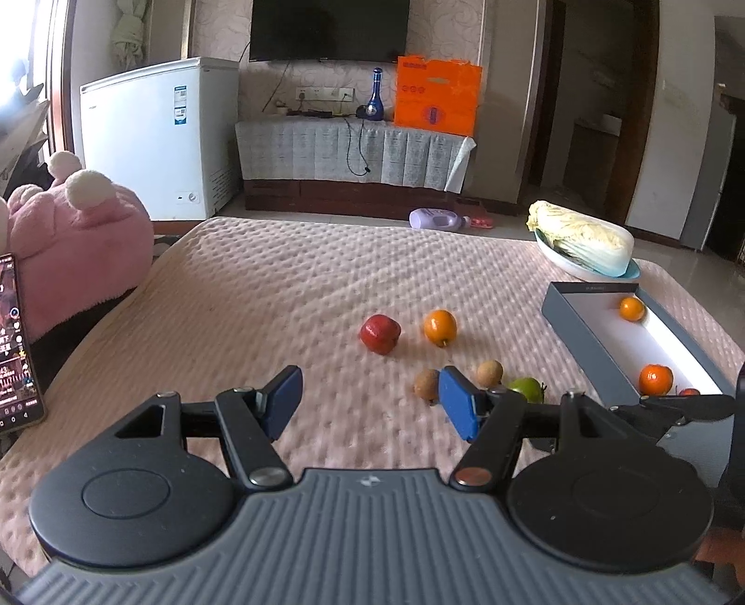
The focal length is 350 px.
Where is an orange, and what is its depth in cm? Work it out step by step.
Position in the image: (441, 328)
Endpoints: (428, 314), (453, 339)
Size in pixels = √((453 − 428)² + (339 − 314)²) = 35 px
Real size ≈ 3.4 cm
Depth = focal length × real size / size in pixels = 350 × 3.4 / 35 = 34.0 cm
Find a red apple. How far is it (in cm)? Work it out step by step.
Position in the image: (378, 332)
Endpoints: (371, 351), (388, 316)
Size in pixels = √((388 − 371)² + (351 − 316)²) = 39 px
Real size ≈ 3.4 cm
Depth = focal length × real size / size in pixels = 350 × 3.4 / 39 = 30.5 cm
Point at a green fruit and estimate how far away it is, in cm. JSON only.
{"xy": [529, 383], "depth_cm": 25.8}
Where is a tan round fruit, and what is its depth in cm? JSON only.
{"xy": [490, 373], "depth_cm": 27.8}
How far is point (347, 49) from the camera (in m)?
1.652
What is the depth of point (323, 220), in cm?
177.6
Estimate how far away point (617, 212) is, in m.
2.261
